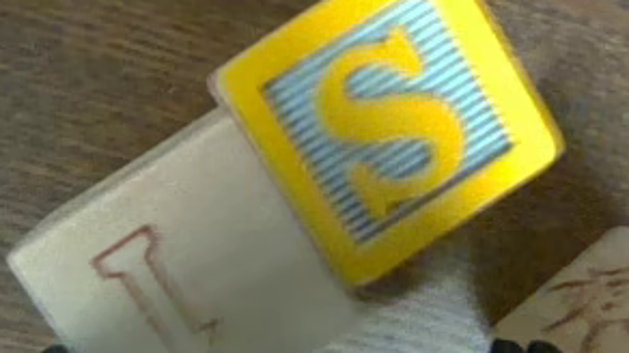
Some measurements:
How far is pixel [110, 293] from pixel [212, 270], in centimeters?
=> 1.2 cm
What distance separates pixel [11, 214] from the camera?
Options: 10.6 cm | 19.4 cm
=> 10.6 cm
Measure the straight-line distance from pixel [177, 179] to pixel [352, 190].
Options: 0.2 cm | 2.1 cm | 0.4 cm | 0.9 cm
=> 2.1 cm
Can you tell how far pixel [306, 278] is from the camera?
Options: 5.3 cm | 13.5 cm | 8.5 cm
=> 8.5 cm
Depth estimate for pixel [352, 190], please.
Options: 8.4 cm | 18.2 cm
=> 8.4 cm
